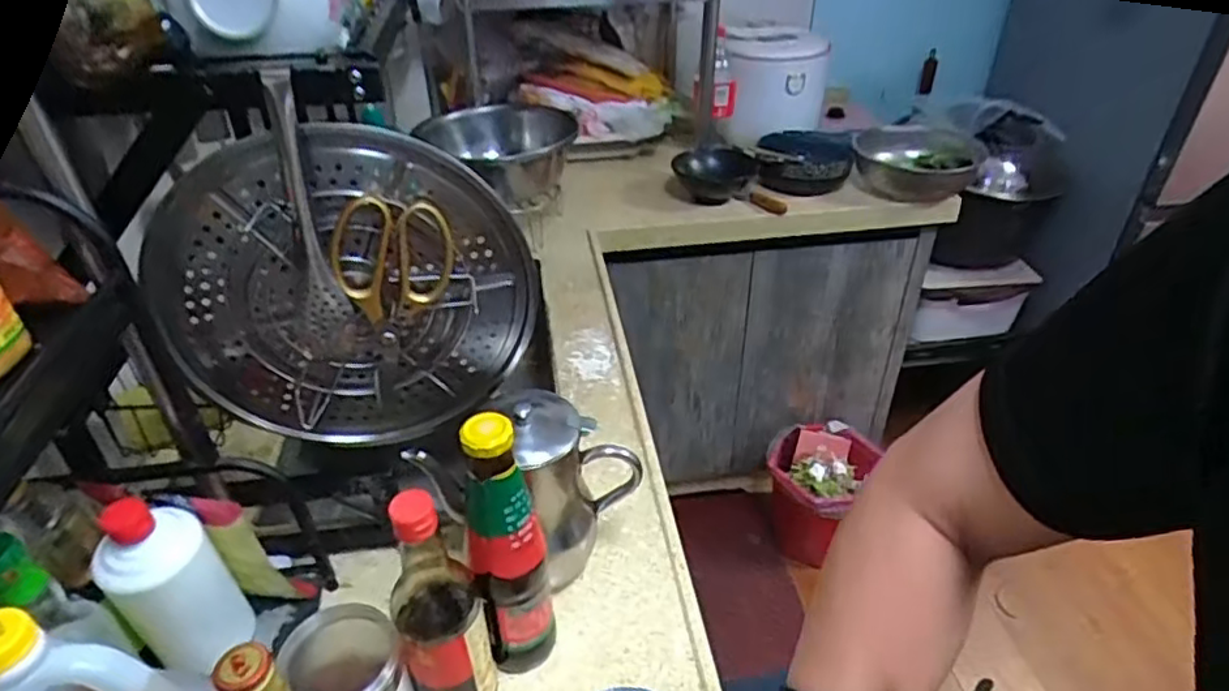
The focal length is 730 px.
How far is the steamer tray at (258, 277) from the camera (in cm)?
60.8
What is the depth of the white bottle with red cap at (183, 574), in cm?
58.6
